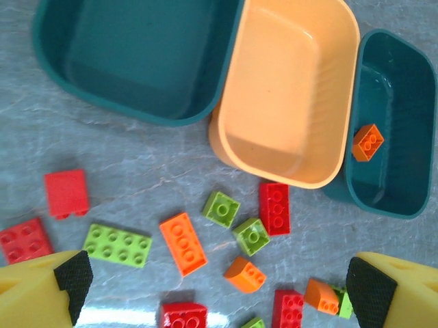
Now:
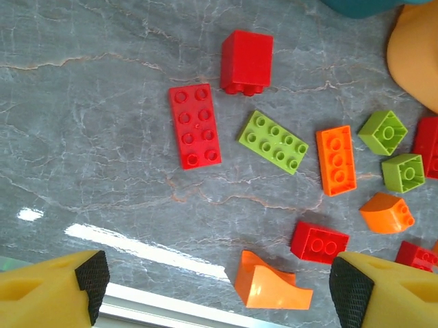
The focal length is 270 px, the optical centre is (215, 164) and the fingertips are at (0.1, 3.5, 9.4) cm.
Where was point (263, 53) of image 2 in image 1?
[75, 185]
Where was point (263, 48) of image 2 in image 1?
[74, 181]
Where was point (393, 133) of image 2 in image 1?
[227, 209]
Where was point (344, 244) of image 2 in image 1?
[204, 317]
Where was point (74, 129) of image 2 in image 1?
out of view
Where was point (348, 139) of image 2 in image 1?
[188, 223]
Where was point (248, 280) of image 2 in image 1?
out of view
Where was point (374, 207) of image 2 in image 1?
[234, 271]
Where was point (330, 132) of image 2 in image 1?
[170, 222]
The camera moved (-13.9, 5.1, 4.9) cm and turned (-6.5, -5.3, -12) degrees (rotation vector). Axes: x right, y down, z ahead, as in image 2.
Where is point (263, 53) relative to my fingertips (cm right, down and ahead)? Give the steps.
In image 1: (75, 185)
Lens distortion: small
With the camera's turn undone = (75, 185) rotated by (6.5, 5.3, 12) degrees = (107, 128)
Parallax in x = 107 - 263 = -156 px
Pixels from centre = 107 - 215 = -108 px
Depth = (focal length × move right - pixels from centre × move ahead) / parallax = (270 × (-13.9) - (-108) × 4.9) / (-156) = (-3753 - (-529.2)) / (-156) = -3223.8 / (-156) = 20.7 cm
Right of the camera = (x - centre x) × depth / focal length = (263 - 215) × 20.7 / 270 = 3.7 cm
Down from the camera = (y - centre y) × depth / focal length = (53 - 164) × 20.7 / 270 = -8.5 cm
From the fingertips = (right, down, depth) - fingertips = (3.7, -8.5, 20.7) - (0.1, 3.5, 9.4) = (3.6, -12.0, 11.3) cm
Would closing now pinch that exact spot? no
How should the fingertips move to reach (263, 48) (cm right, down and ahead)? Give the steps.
In image 1: (74, 181)
Lens distortion: small
With the camera's turn undone = (74, 181) rotated by (6.5, 5.3, 12) degrees = (106, 124)
Parallax in x = 106 - 263 = -157 px
Pixels from centre = 106 - 215 = -109 px
Depth = (focal length × move right - pixels from centre × move ahead) / parallax = (270 × (-13.9) - (-109) × 4.9) / (-157) = (-3753 - (-534.1)) / (-157) = -3218.9 / (-157) = 20.5 cm
Right of the camera = (x - centre x) × depth / focal length = (263 - 215) × 20.5 / 270 = 3.6 cm
Down from the camera = (y - centre y) × depth / focal length = (48 - 164) × 20.5 / 270 = -8.8 cm
From the fingertips = (right, down, depth) - fingertips = (3.6, -8.8, 20.5) - (0.1, 3.5, 9.4) = (3.5, -12.3, 11.1) cm
Would closing now pinch that exact spot? no
